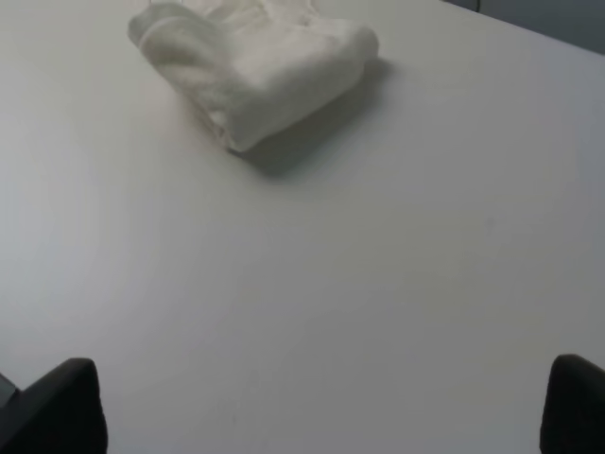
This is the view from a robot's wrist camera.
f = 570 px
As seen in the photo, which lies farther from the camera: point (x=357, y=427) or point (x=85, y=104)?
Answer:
point (x=85, y=104)
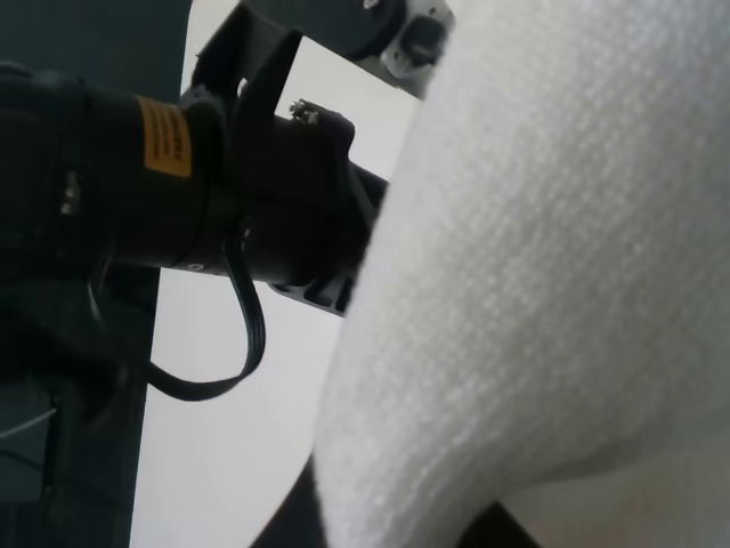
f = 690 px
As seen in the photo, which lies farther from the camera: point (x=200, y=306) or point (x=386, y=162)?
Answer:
point (x=200, y=306)
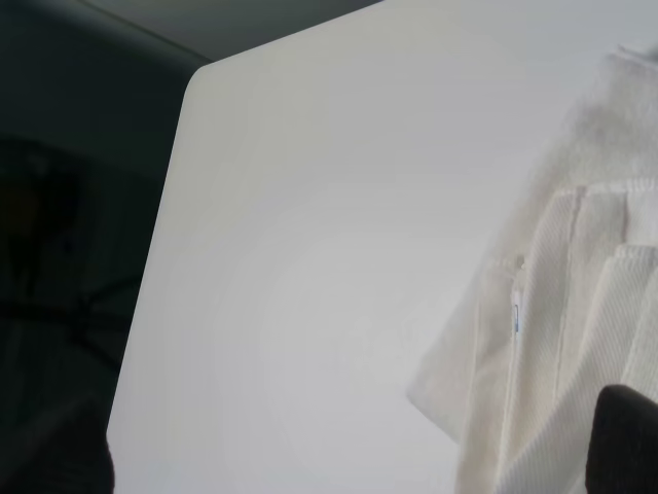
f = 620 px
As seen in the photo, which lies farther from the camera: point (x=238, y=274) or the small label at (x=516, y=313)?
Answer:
point (x=238, y=274)
